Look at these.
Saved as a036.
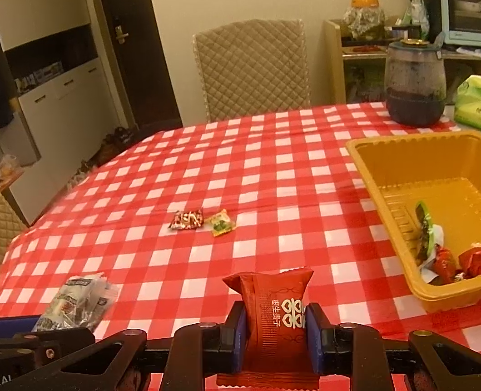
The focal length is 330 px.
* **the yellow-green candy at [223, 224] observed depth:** 435 millimetres
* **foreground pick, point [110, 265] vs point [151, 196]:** Point [110, 265]
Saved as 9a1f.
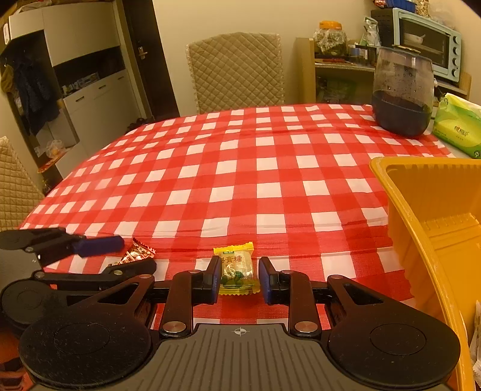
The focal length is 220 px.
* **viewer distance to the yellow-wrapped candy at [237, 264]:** 131 millimetres
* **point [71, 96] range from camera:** 1485 millimetres
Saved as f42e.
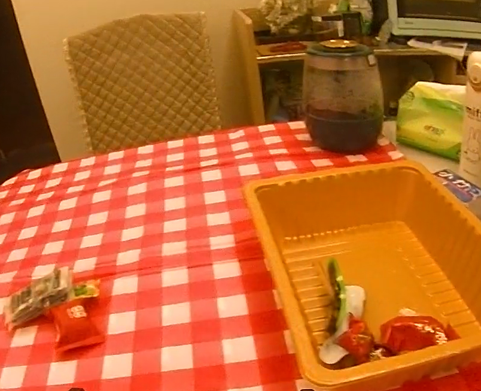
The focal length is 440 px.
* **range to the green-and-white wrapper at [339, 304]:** 363 millimetres
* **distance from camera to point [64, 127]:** 1570 millimetres
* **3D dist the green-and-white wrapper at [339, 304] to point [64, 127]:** 1454 millimetres
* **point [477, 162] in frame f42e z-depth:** 551 millimetres
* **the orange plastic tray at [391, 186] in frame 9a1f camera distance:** 138 millimetres
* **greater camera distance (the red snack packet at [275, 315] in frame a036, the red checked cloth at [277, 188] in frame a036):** The red checked cloth
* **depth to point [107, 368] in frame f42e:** 363 millimetres
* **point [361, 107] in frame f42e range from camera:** 646 millimetres
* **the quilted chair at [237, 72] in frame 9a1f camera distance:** 889 millimetres
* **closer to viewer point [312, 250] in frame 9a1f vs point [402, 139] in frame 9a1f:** Point [312, 250] in frame 9a1f
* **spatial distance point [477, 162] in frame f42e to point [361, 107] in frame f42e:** 188 millimetres
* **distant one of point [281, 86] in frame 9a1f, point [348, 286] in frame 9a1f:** Point [281, 86] in frame 9a1f
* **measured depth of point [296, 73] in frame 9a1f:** 1020 millimetres
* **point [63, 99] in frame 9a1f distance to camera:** 1407 millimetres
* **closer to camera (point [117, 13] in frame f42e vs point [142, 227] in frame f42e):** Point [142, 227] in frame f42e
